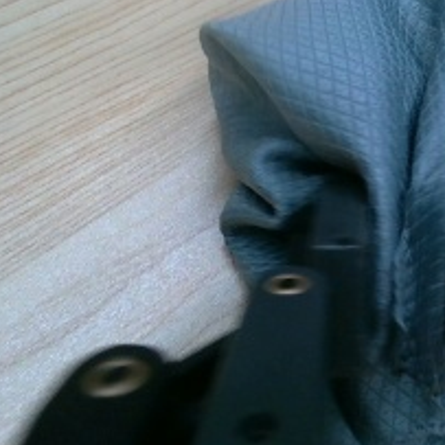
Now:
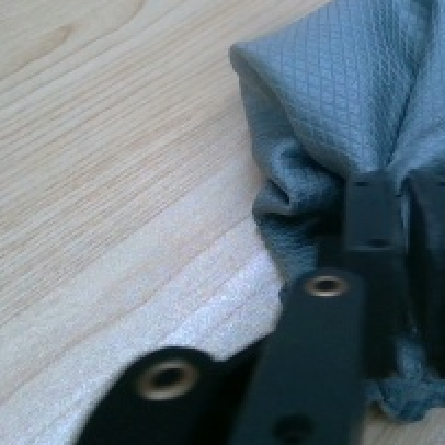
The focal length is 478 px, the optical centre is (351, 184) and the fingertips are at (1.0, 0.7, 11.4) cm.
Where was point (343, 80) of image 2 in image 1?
[343, 63]
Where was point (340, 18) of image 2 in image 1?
out of view
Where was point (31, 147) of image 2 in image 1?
out of view
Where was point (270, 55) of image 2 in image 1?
[251, 37]
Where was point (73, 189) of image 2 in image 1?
out of view
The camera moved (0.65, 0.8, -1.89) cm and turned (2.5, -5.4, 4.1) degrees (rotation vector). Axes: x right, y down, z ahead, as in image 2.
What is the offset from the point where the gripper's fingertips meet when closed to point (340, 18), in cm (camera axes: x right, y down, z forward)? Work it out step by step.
Match in image 1: out of view, so can't triangulate
Depth ≈ 12.6 cm
Right of the camera = (x - centre x) × depth / focal length = (340 - 351) × 12.6 / 478 = -0.3 cm
Down from the camera = (y - centre y) × depth / focal length = (18 - 184) × 12.6 / 478 = -4.4 cm
Offset = (right, down, depth) - fingertips = (-0.3, -4.4, 12.6) - (1.0, 0.7, 11.4) = (-1.3, -5.1, 1.2) cm
Would the fingertips close on that exact spot? no
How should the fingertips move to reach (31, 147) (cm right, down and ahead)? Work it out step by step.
Match in image 1: out of view, so can't triangulate
Depth ≈ 15.1 cm
Right of the camera = (x - centre x) × depth / focal length = (31 - 351) × 15.1 / 478 = -10.1 cm
Down from the camera = (y - centre y) × depth / focal length = (147 - 184) × 15.1 / 478 = -1.2 cm
Offset = (right, down, depth) - fingertips = (-10.1, -1.2, 15.1) - (1.0, 0.7, 11.4) = (-11.1, -1.9, 3.7) cm
Would the fingertips close on that exact spot? no
